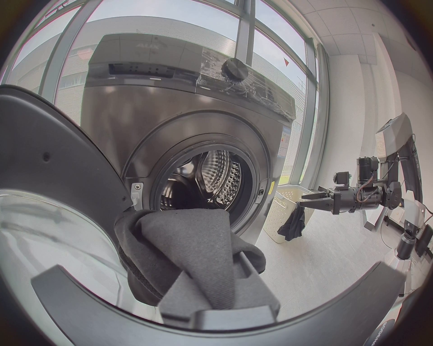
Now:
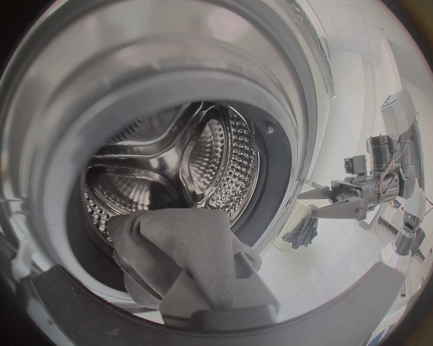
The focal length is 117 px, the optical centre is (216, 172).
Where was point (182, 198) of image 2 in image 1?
[197, 194]
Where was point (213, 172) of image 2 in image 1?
[217, 179]
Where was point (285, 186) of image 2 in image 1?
[251, 180]
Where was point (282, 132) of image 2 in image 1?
[237, 155]
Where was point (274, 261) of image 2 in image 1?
[270, 251]
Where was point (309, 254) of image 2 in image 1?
[305, 249]
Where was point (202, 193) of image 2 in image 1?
[211, 192]
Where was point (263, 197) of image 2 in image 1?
[243, 188]
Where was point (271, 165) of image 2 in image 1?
[243, 169]
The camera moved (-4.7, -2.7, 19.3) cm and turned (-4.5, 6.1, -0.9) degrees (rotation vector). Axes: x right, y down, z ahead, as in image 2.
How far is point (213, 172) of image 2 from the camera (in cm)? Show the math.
In image 1: (217, 179)
Lens distortion: small
Corrected for the turn = (217, 179) rotated by (4.5, -6.1, 0.9) degrees = (204, 170)
Parallax in x = 204 − 213 = -9 px, too small to triangulate
Depth ≈ 46.7 cm
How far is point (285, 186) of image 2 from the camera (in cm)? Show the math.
In image 1: (251, 180)
Lens distortion: too large to triangulate
Depth ≈ 18.7 cm
